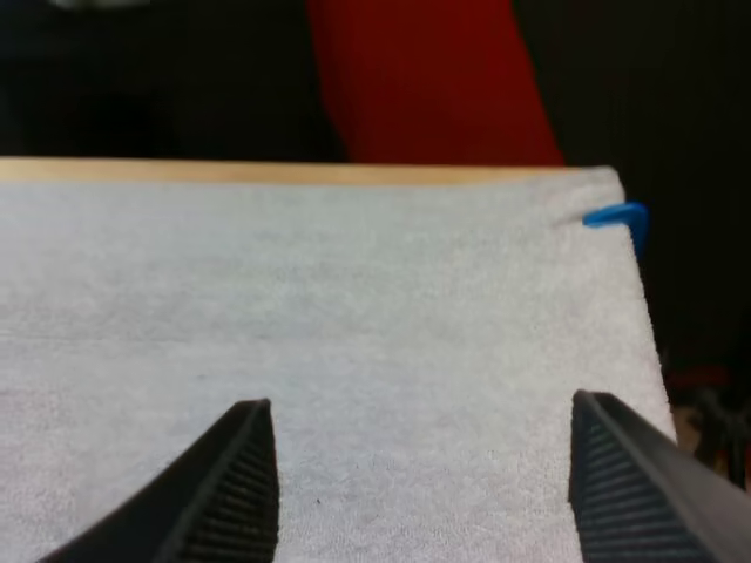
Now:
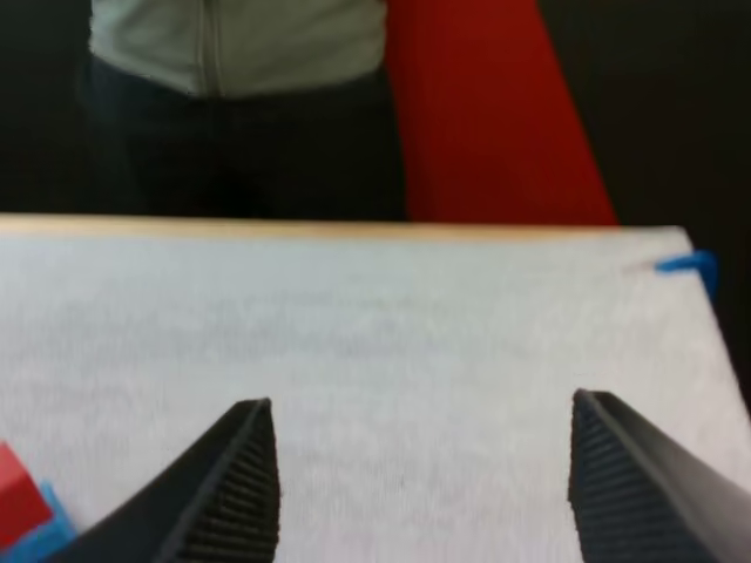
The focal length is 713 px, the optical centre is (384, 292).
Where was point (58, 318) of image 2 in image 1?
out of view
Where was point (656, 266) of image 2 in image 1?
[584, 219]
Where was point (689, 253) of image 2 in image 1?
[620, 204]
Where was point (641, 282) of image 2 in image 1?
[571, 239]
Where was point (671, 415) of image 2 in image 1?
hidden
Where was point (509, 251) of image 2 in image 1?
[435, 200]
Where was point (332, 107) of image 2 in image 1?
[232, 27]
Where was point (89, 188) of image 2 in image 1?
out of view
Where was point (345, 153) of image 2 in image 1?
[251, 78]
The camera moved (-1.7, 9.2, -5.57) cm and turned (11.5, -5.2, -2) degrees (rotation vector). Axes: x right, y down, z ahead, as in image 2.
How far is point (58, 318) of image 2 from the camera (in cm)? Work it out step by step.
Match in image 1: out of view, so can't triangulate
Estimated depth ≈ 66.8 cm
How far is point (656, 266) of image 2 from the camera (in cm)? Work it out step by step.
Match in image 1: (584, 219)
Lens distortion: small
Without the rotation = (584, 219) rotated by (-11.5, 5.2, 2) degrees = (656, 371)
Disparity in y = 371 - 266 = 105 px
Pixels from centre = 371 - 292 = 79 px
Depth = (focal length * move down - pixels from centre * move ahead) / disparity = (713 * 9.2 - 79 * (-5.57)) / 105 = (6559.6 - (-440.03)) / 105 = 6999.63 / 105 = 66.7 cm
